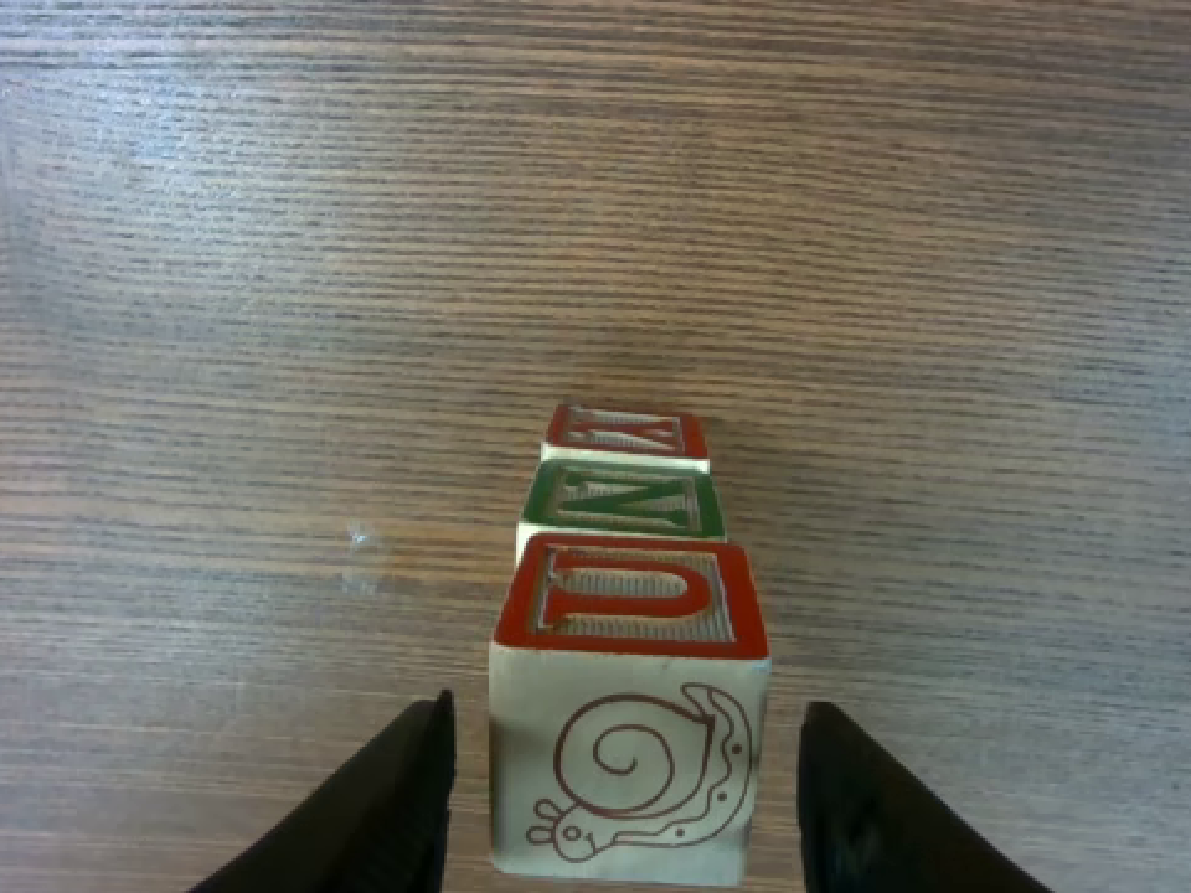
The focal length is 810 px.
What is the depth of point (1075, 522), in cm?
17.8
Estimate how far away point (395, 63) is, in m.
0.15
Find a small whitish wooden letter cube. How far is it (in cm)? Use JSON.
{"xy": [628, 653], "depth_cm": 8.5}
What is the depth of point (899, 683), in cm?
19.1
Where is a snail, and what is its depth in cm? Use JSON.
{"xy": [628, 733], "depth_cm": 8.7}
